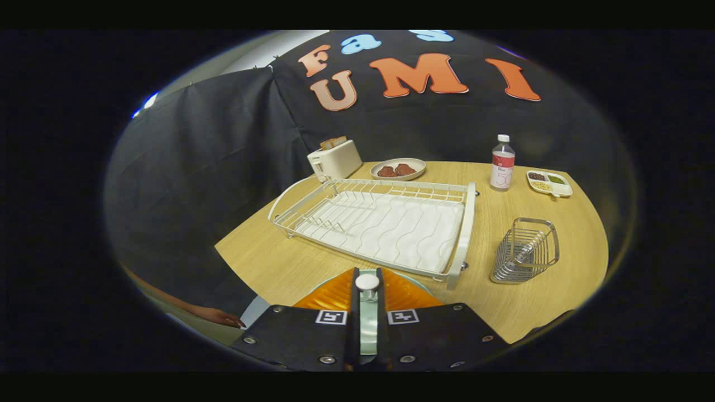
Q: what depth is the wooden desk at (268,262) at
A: 14.6 in
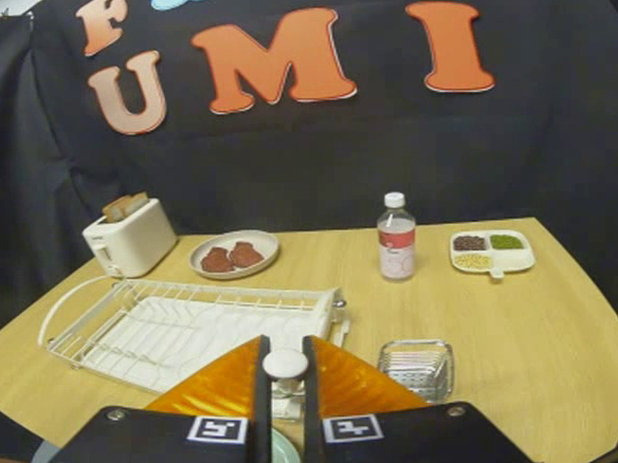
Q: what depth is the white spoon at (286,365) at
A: 4.3 in
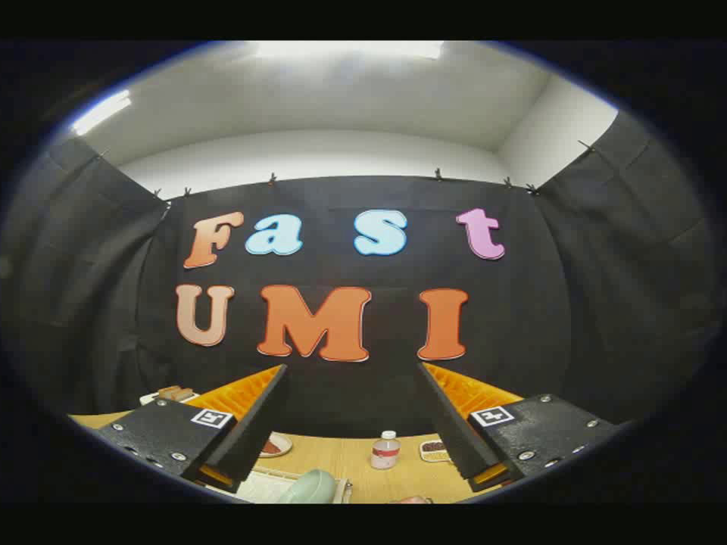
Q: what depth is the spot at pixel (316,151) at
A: 36.0 in
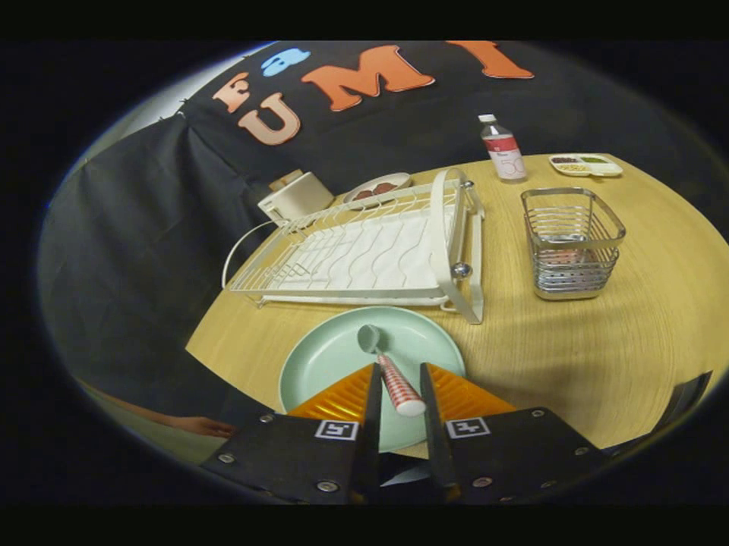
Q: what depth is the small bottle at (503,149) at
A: 12.1 in
